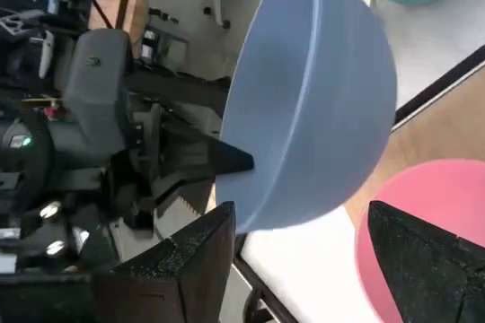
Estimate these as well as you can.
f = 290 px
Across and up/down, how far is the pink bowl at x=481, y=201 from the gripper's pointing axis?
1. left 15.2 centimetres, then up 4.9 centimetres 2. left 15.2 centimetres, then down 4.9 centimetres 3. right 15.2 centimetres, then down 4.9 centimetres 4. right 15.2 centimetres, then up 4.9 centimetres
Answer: 3. right 15.2 centimetres, then down 4.9 centimetres
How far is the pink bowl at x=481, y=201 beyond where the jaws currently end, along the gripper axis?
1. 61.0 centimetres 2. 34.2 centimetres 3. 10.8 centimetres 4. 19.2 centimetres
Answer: 3. 10.8 centimetres
